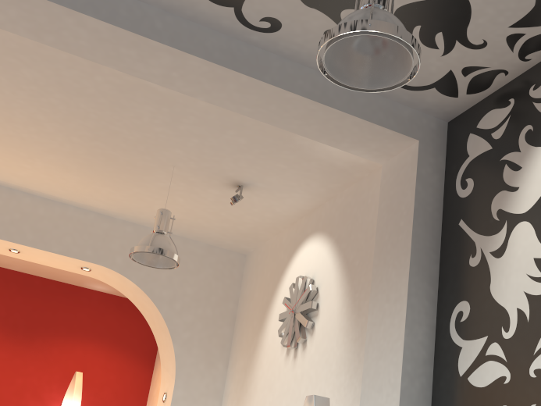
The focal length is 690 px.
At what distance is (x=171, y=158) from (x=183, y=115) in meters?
0.71

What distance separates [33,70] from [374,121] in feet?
7.18

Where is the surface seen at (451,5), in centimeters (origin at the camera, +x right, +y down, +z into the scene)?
(87, -95, 340)

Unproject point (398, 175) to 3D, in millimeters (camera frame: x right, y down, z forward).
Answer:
(791, -170, 4304)

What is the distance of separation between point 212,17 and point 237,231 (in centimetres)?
311

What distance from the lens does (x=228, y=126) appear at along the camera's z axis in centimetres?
478

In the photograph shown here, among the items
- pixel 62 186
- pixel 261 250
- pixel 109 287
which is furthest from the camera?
pixel 109 287

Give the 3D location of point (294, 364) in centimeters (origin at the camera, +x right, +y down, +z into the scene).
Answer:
(19, 126, 534)

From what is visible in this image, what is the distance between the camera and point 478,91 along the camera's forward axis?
158 inches

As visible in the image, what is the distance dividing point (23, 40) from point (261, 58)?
146 centimetres

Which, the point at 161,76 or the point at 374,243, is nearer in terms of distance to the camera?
the point at 161,76

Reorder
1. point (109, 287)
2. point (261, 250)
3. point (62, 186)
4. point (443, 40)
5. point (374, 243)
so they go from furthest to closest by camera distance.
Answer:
point (109, 287) → point (261, 250) → point (62, 186) → point (374, 243) → point (443, 40)

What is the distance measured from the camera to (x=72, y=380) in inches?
343

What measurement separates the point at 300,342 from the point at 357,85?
9.74ft

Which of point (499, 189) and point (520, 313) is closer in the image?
point (520, 313)

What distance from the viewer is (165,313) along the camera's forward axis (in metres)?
6.62

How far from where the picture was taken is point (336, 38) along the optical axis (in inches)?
98.7

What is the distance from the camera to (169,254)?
503 cm

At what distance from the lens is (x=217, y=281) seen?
694cm

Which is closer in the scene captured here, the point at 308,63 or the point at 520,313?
the point at 520,313

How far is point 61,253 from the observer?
6.39 meters

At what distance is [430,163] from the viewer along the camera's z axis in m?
4.18

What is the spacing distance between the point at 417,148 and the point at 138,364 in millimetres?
6320
